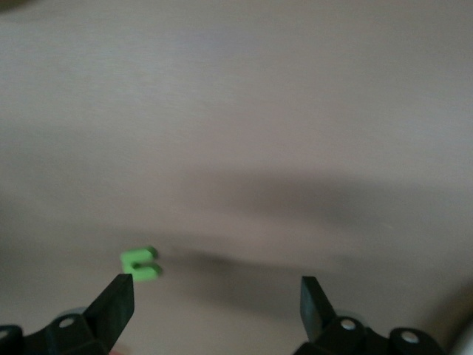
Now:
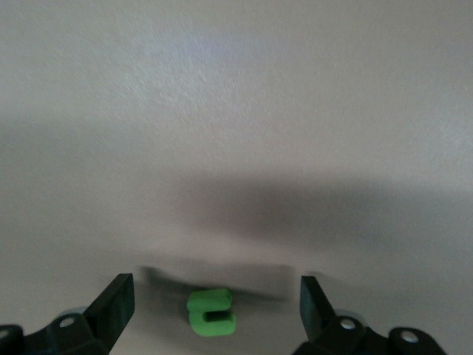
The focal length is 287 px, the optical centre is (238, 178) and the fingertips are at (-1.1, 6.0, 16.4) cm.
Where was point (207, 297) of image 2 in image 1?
[135, 252]
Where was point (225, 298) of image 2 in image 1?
[149, 253]
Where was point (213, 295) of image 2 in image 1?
[139, 251]
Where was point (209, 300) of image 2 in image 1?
[136, 254]
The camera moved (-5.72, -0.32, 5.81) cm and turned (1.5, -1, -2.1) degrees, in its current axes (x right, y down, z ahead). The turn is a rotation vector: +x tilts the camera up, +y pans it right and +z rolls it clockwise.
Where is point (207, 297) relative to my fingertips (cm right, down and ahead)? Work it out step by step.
In image 1: (135, 252)
Lens distortion: small
With the camera's turn undone = (135, 252) rotated by (-1.5, 1, 2.1) degrees = (137, 256)
Parallax in x = 137 − 207 = -70 px
Pixels from centre = 137 − 238 = -101 px
Depth = (focal length × move right − pixels from centre × move ahead) ÷ parallax = (287 × (-5.72) − (-101) × 5.81) ÷ (-70) = (-1641.64 − (-586.81)) ÷ (-70) = -1054.83 ÷ (-70) = 15.1 cm
Right of the camera = (x − centre x) × depth ÷ focal length = (207 − 238) × 15.1 ÷ 287 = -1.6 cm
Down from the camera = (y − centre y) × depth ÷ focal length = (297 − 178) × 15.1 ÷ 287 = 6.3 cm
Offset = (right, down, depth) − fingertips = (-1.6, 6.3, 15.1) − (-1.1, 6.0, 16.4) = (-0.5, 0.3, -1.3) cm
Between the fingers? yes
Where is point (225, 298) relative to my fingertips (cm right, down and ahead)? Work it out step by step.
In image 1: (149, 253)
Lens distortion: small
With the camera's turn undone = (149, 253) rotated by (-1.5, 1, 2.1) degrees = (151, 257)
Parallax in x = 151 − 225 = -74 px
Pixels from centre = 151 − 238 = -87 px
Depth = (focal length × move right − pixels from centre × move ahead) ÷ parallax = (287 × (-5.72) − (-87) × 5.81) ÷ (-74) = (-1641.64 − (-505.47)) ÷ (-74) = -1136.17 ÷ (-74) = 15.4 cm
Right of the camera = (x − centre x) × depth ÷ focal length = (225 − 238) × 15.4 ÷ 287 = -0.7 cm
Down from the camera = (y − centre y) × depth ÷ focal length = (298 − 178) × 15.4 ÷ 287 = 6.4 cm
Offset = (right, down, depth) − fingertips = (-0.7, 6.4, 15.4) − (-1.1, 6.0, 16.4) = (0.4, 0.4, -1.0) cm
Between the fingers? yes
